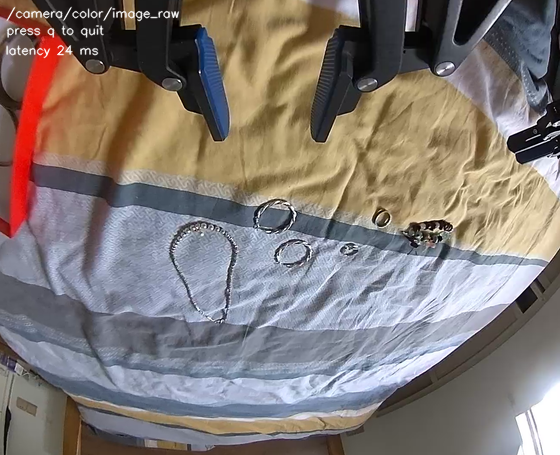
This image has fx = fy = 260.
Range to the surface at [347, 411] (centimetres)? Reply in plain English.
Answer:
The depth at the surface at [347, 411] is 114 centimeters.
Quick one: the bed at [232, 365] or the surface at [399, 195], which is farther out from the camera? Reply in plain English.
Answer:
Looking at the surface at [399, 195] and the bed at [232, 365], the one further back is the bed at [232, 365].
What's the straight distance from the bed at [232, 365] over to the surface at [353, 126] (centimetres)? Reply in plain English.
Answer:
The actual distance between the bed at [232, 365] and the surface at [353, 126] is close to 48 centimeters.
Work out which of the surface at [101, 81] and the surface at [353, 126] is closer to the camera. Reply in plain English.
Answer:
Between the surface at [101, 81] and the surface at [353, 126], the one that comes first in depth is the surface at [101, 81].
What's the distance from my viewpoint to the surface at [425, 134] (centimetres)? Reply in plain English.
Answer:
The distance from the camera to the surface at [425, 134] comes out to 21 centimeters.
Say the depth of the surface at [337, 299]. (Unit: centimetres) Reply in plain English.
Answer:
The range from the camera to the surface at [337, 299] is 36 centimeters.
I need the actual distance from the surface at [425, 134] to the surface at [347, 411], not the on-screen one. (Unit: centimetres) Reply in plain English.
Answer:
The distance of the surface at [425, 134] from the surface at [347, 411] is about 144 centimeters.
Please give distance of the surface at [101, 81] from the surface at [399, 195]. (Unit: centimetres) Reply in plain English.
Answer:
A straight line from the surface at [101, 81] to the surface at [399, 195] would be 30 centimeters long.
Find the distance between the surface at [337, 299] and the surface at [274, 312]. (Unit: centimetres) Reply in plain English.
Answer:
The surface at [337, 299] and the surface at [274, 312] are 9 centimeters apart.
